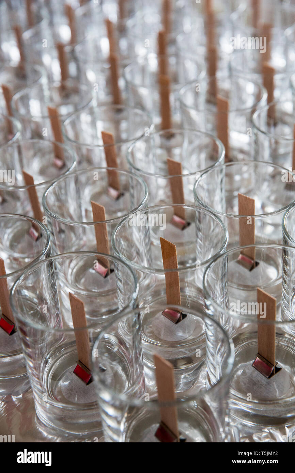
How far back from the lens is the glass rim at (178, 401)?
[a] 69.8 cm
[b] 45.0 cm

b

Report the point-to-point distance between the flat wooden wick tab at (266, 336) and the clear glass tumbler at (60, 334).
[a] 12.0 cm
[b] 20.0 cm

a

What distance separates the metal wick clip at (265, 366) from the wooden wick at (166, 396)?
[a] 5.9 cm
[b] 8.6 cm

b

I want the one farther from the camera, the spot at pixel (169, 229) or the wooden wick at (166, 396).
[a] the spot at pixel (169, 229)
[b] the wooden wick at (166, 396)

a

